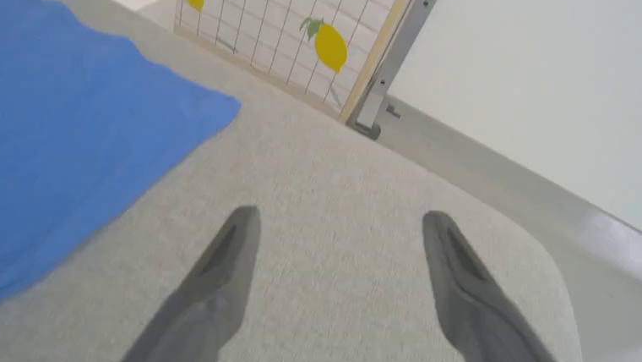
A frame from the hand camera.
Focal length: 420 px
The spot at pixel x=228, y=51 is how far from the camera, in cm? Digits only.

99.3

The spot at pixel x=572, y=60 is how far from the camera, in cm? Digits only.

92.3

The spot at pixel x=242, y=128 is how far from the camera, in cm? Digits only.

36.8

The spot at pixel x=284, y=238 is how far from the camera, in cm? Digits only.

30.3

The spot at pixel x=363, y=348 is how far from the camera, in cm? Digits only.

26.6

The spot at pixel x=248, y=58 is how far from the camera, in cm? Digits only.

98.4

